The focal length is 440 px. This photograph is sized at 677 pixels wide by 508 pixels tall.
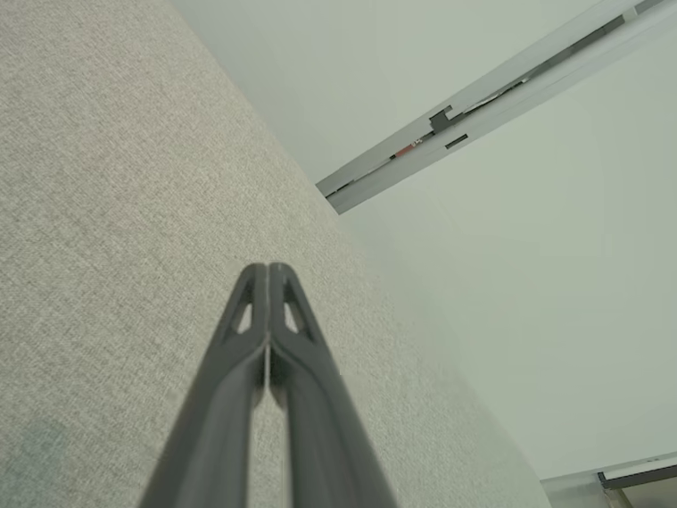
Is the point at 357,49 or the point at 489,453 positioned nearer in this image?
the point at 489,453

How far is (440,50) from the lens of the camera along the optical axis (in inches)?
25.36

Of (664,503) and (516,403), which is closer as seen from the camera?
(516,403)

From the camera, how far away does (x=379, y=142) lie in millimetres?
726

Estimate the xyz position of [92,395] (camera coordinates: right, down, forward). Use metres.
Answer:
(-0.092, 0.054, 0.150)

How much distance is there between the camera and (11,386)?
0.128 meters

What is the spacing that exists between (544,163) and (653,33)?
0.205 metres

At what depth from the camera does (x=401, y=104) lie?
688 mm

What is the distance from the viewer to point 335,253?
0.392 meters

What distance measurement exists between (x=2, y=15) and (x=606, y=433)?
1.331 m

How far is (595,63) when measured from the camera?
65.4 centimetres

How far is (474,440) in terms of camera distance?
478 millimetres

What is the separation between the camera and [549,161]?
73.6 centimetres

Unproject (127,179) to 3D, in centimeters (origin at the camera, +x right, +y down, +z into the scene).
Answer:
(-10.7, -3.8, 20.9)

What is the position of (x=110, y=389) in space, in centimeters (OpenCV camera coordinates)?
(-8.8, 5.3, 15.7)

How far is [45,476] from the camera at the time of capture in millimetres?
127

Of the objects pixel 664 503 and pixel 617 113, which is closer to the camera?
pixel 617 113

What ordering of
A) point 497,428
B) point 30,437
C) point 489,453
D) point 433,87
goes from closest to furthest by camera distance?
point 30,437 → point 489,453 → point 497,428 → point 433,87

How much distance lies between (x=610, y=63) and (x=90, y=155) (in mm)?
699

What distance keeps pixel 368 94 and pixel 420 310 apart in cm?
44.5

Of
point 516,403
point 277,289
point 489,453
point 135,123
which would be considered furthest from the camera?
point 516,403

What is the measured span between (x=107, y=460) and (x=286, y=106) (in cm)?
62.9

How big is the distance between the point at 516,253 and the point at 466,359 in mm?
282
